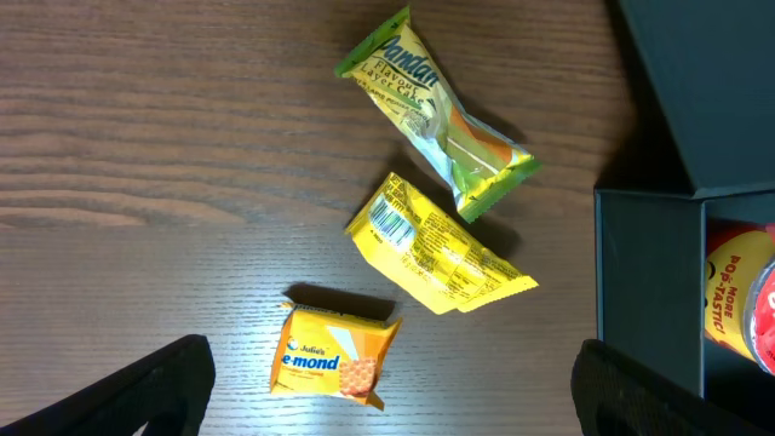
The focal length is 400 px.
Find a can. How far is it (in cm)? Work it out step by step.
Position in the image: (741, 246)
Endpoints: (739, 224), (739, 354)
Span in the image = 354 - 224 = 130 px
True span ≈ 6.6 cm
Distance = focal length × true span / span in the image = 400 × 6.6 / 130 = 20.3 cm
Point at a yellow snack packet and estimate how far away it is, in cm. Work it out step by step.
Position in the image: (409, 240)
Endpoints: (365, 205), (490, 301)
Span in the image = √((490 - 365)² + (301 - 205)²) = 158 px
True span ≈ 9.6 cm
Distance = focal length × true span / span in the image = 400 × 9.6 / 158 = 24.3 cm
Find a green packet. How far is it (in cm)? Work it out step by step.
Position in the image: (477, 159)
Endpoints: (368, 37), (501, 195)
Span in the image = √((501 - 368)² + (195 - 37)²) = 207 px
True span ≈ 11.5 cm
Distance = focal length × true span / span in the image = 400 × 11.5 / 207 = 22.2 cm
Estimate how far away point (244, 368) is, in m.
0.256
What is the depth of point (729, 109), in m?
0.199
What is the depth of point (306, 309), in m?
0.238
